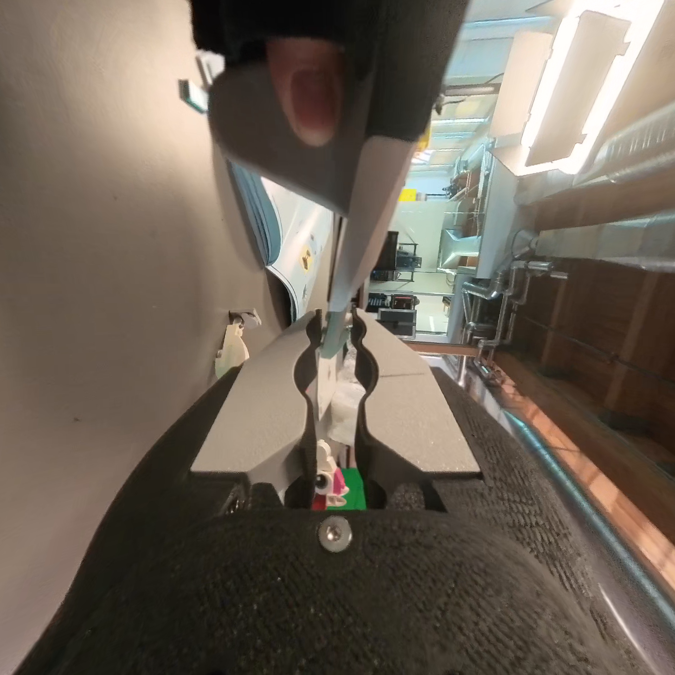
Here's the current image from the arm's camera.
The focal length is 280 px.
whats closer to the camera pixel (237, 92) or pixel (631, 194)
1. pixel (631, 194)
2. pixel (237, 92)
Answer: 2. pixel (237, 92)
whats closer to the camera pixel (108, 128) or pixel (229, 469)
1. pixel (108, 128)
2. pixel (229, 469)
Answer: 2. pixel (229, 469)
whats closer to the camera pixel (252, 640) or pixel (581, 462)
1. pixel (581, 462)
2. pixel (252, 640)
Answer: 2. pixel (252, 640)
Say the depth of pixel (587, 552).
1. 98.9 cm
2. 147.8 cm
3. 329.9 cm
4. 220.8 cm
Answer: 4. 220.8 cm
